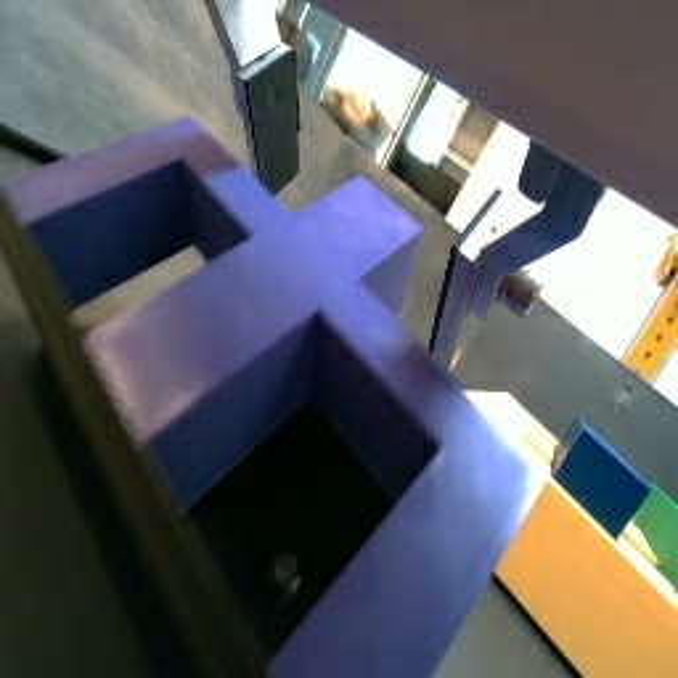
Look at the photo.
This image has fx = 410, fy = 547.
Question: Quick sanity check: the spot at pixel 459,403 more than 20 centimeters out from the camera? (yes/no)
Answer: no

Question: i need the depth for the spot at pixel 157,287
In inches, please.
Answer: 9.0 inches

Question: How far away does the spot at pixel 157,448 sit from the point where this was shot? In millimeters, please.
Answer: 91 millimeters

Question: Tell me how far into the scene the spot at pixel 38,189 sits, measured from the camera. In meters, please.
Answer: 0.128 meters

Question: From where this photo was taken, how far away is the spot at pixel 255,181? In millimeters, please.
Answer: 145 millimeters

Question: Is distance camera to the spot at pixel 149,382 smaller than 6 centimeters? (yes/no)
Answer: no

